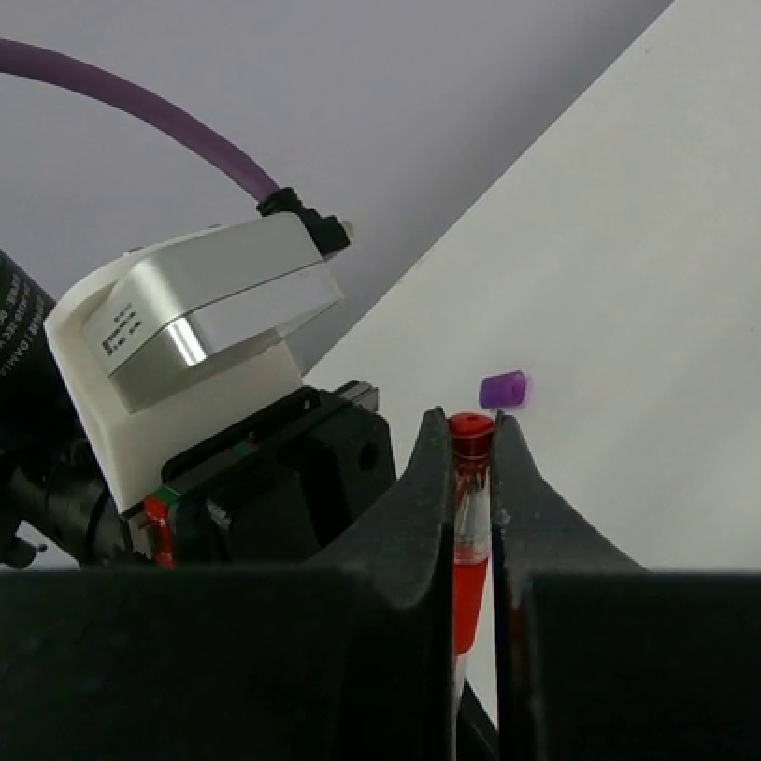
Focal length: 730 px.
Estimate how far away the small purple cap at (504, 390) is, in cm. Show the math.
Real span ≈ 3.6 cm
Endpoints: (479, 390), (528, 390)
Span in the image = 528 - 479 = 49 px
Depth = focal length * real span / span in the image = 730 * 3.6 / 49 = 53.6 cm
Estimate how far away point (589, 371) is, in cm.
50.3
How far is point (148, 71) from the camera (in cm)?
58.4
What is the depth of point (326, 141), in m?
0.675
